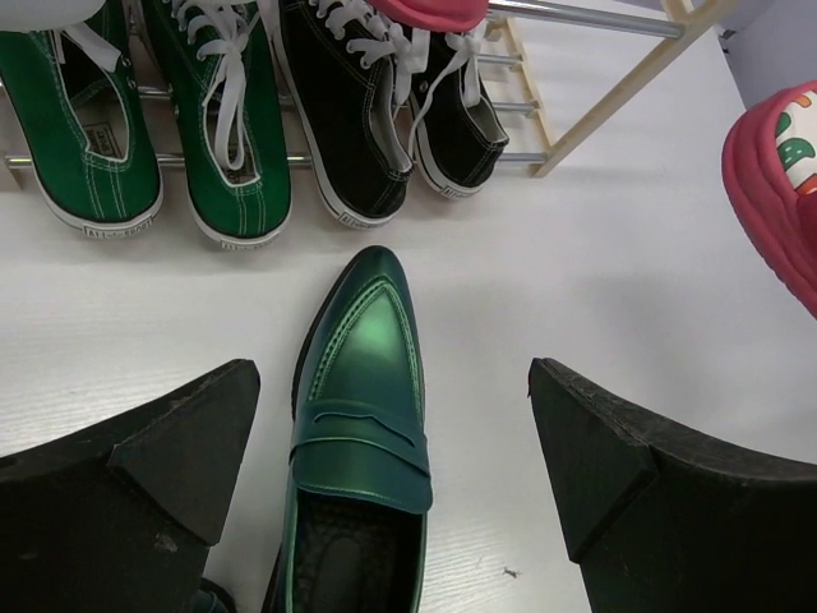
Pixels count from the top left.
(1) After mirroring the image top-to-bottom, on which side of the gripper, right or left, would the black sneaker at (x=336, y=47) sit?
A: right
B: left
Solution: B: left
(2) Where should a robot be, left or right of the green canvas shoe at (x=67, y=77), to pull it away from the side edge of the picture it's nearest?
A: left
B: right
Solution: B: right
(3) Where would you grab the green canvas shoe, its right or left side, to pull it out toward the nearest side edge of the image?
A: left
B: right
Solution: A: left
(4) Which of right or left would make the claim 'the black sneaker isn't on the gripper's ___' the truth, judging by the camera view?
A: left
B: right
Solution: B: right
